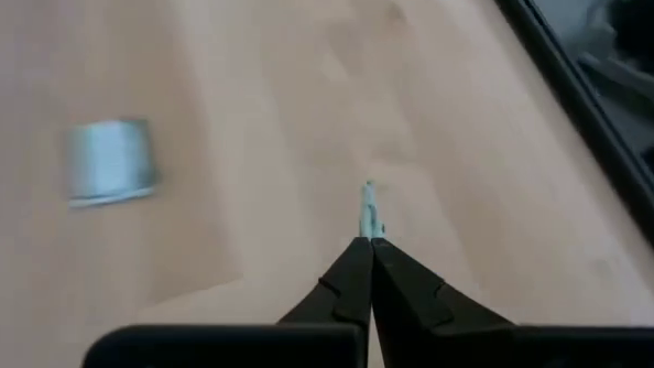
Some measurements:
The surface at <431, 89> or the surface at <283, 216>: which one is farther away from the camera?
the surface at <431, 89>
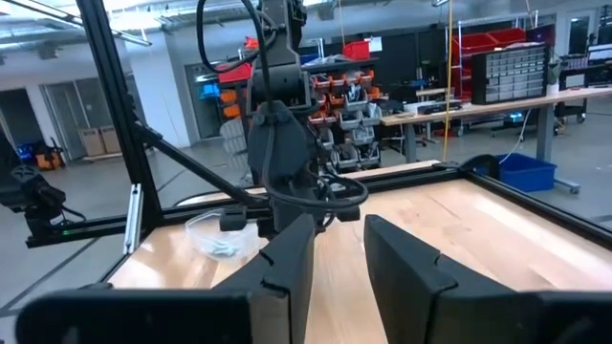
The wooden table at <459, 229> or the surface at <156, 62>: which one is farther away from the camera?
the surface at <156, 62>
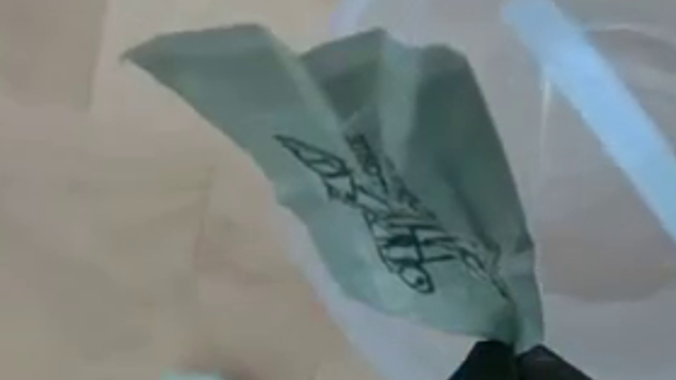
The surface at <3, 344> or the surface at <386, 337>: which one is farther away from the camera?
the surface at <3, 344>
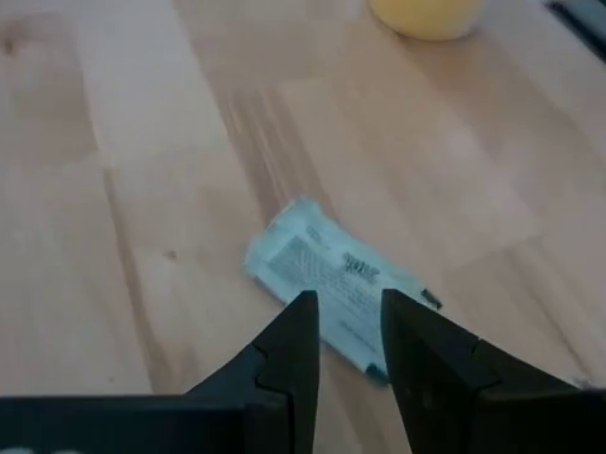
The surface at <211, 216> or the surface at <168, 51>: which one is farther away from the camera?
the surface at <168, 51>
